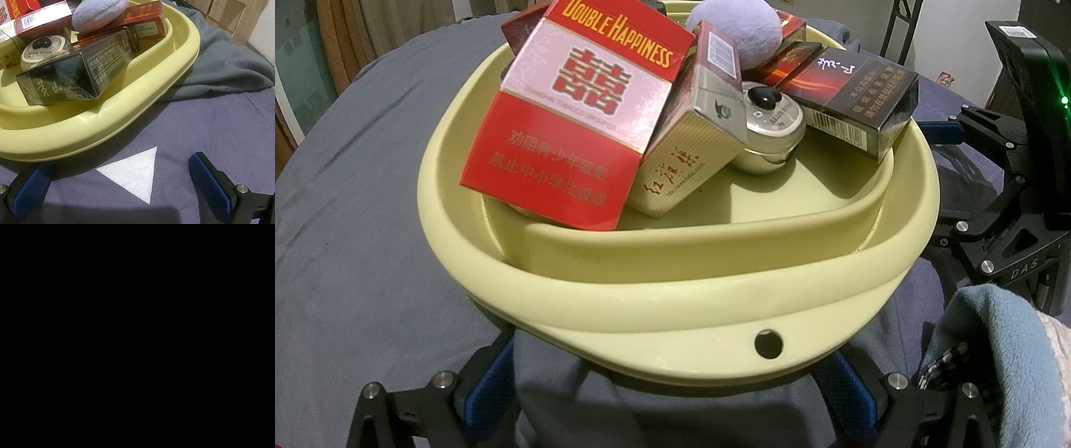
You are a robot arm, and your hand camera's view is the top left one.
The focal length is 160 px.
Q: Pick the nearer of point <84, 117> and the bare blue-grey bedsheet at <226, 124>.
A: Point <84, 117>.
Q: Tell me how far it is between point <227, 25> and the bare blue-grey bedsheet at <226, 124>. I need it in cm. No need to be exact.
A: 164 centimetres.
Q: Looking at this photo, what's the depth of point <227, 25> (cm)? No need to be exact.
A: 129 centimetres.
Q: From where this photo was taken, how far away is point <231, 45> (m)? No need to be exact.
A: 0.19 metres.
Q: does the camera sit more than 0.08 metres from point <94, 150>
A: Yes.
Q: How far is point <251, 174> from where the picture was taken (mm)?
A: 108 millimetres.
